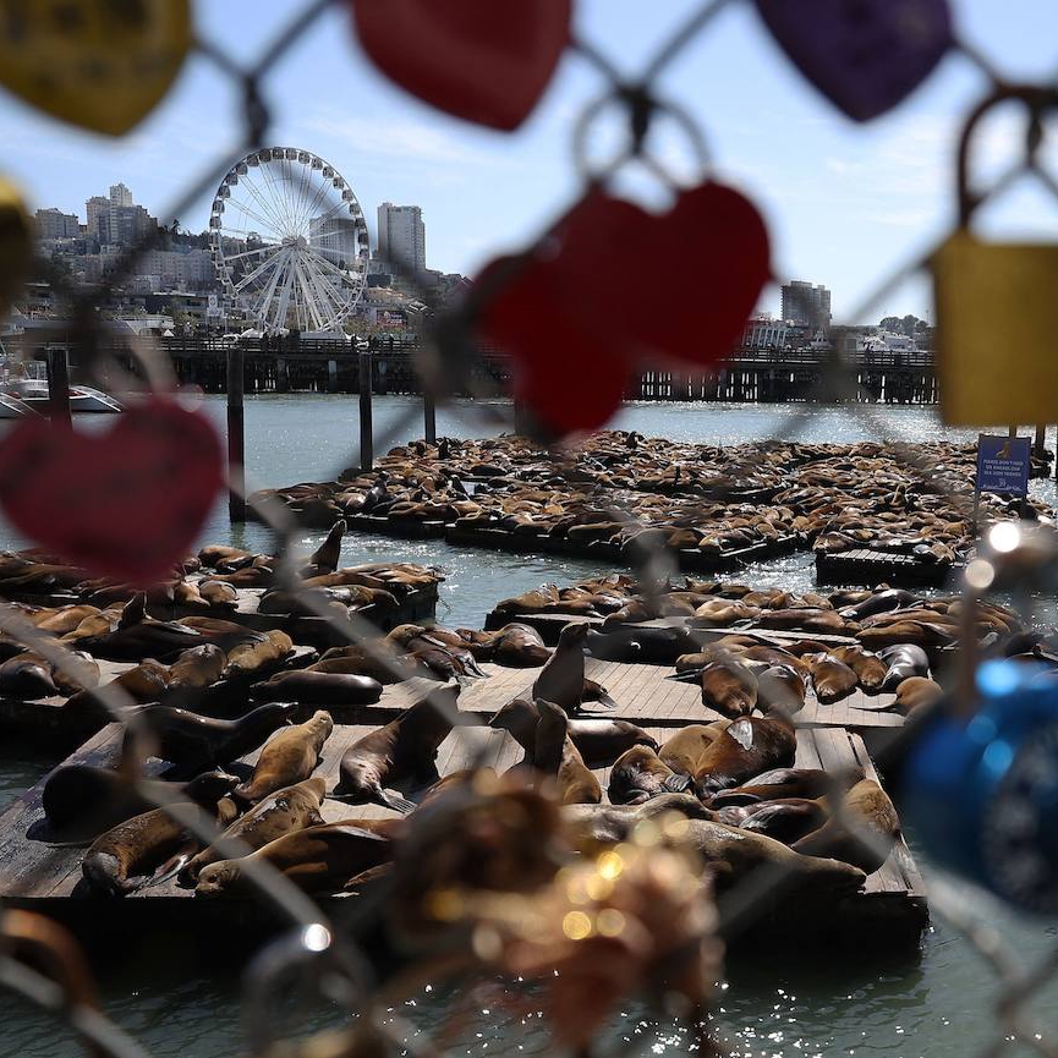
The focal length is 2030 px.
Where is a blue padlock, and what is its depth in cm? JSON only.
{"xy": [1031, 768], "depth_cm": 38.5}
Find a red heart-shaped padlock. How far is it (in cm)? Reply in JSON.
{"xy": [113, 487], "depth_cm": 39.0}
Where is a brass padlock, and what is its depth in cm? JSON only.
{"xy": [1045, 310], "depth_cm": 40.1}
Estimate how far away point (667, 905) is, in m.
0.375
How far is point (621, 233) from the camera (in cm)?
39.3
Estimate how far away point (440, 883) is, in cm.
38.7
